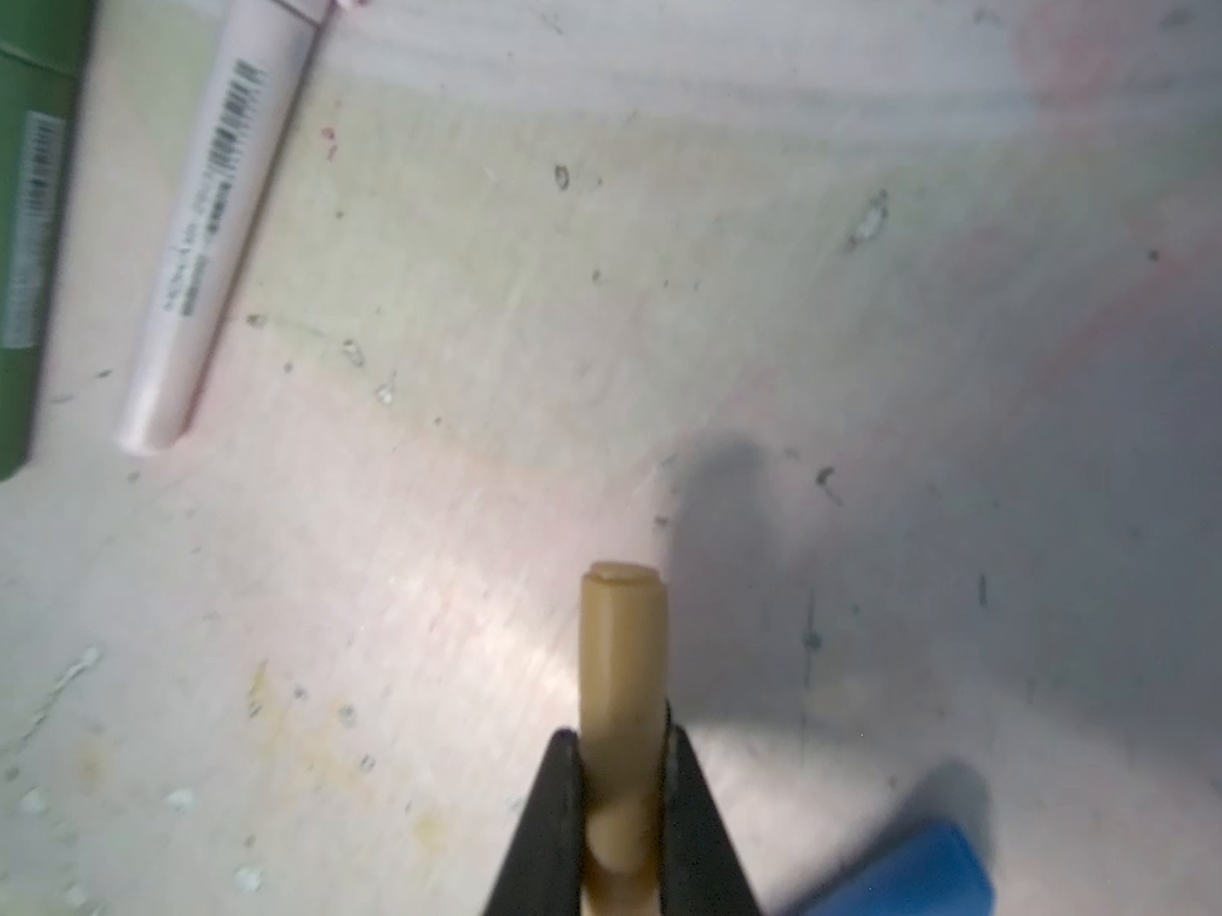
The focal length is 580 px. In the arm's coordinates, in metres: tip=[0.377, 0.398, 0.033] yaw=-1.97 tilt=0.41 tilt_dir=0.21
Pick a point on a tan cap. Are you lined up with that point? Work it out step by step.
Tan cap: pixel (621, 646)
Where the gripper would land: (605, 758)
Offset right in the picture ~ 0.005 m
Offset up in the picture ~ 0.026 m
Picture right, in the arm's axes = (cos(yaw), sin(yaw)) = (cos(-1.97), sin(-1.97)) = (-0.389, -0.921)
Picture up, in the arm's axes = (-sin(yaw), cos(yaw)) = (0.921, -0.389)
Move = offset right * picture right + offset up * picture up = 0.005 * (-0.389, -0.921) + 0.026 * (0.921, -0.389) = (0.022, -0.015) m
Goal = tip + move = (0.377, 0.398) + (0.022, -0.015) = (0.399, 0.383) m
Length of the move = sqrt(0.022**2 + (-0.015)**2) = 0.027 m
Lined up (within 0.02 m)? 0.027 >= 0.02, so no
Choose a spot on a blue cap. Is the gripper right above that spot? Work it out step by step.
Blue cap: pixel (905, 876)
Where the gripper would land: (605, 758)
Offset right in the picture ~ 0.047 m
Offset up in the picture ~ -0.017 m
Picture right, in the arm's axes = (cos(yaw), sin(yaw)) = (cos(-1.97), sin(-1.97)) = (-0.389, -0.921)
Picture up, in the arm's axes = (-sin(yaw), cos(yaw)) = (0.921, -0.389)
Move = offset right * picture right + offset up * picture up = 0.047 * (-0.389, -0.921) + (-0.017) * (0.921, -0.389) = (-0.034, -0.037) m
Goal = tip + move = (0.377, 0.398) + (-0.034, -0.037) = (0.343, 0.361) m
Length of the move = sqrt((-0.034)**2 + (-0.037)**2) = 0.050 m
Lined up (within 0.02 m)? 0.050 >= 0.02, so no
